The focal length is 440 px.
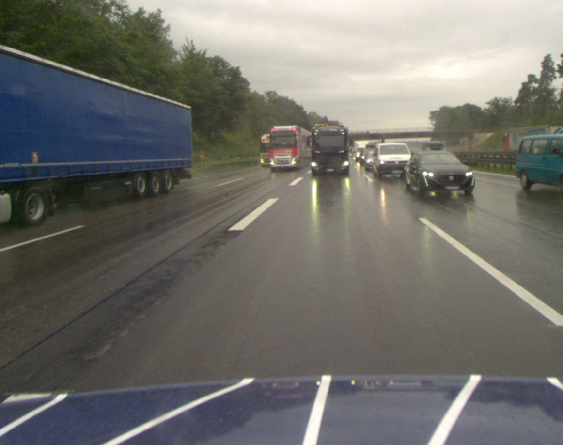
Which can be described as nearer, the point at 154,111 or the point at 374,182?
the point at 154,111

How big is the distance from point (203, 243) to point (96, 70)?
27417mm

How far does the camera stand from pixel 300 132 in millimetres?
38251

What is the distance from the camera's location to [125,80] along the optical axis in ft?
113

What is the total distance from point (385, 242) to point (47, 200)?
8.08 metres

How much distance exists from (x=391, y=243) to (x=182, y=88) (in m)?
46.3

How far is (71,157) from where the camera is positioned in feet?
39.4

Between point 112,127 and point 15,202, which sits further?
point 112,127

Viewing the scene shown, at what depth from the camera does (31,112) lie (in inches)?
411

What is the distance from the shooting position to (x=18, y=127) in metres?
10.1

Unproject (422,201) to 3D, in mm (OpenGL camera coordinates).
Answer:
(4480, 656, -13425)

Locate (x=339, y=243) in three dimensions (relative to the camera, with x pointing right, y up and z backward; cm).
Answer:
(110, -35, -801)

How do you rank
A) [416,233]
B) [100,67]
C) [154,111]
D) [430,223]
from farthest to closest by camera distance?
[100,67]
[154,111]
[430,223]
[416,233]

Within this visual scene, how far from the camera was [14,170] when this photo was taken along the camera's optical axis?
32.8ft

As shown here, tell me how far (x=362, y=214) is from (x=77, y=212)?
305 inches

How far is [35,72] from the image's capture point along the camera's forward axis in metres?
10.5

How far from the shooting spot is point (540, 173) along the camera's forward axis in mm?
13357

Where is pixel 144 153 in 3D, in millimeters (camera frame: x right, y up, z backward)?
(-4783, 2565, -16269)

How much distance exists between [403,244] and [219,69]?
64.1m

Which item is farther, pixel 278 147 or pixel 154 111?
pixel 278 147

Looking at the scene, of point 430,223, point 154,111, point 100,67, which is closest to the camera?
point 430,223

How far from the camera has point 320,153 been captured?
27.6 m

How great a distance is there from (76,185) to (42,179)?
4.56ft
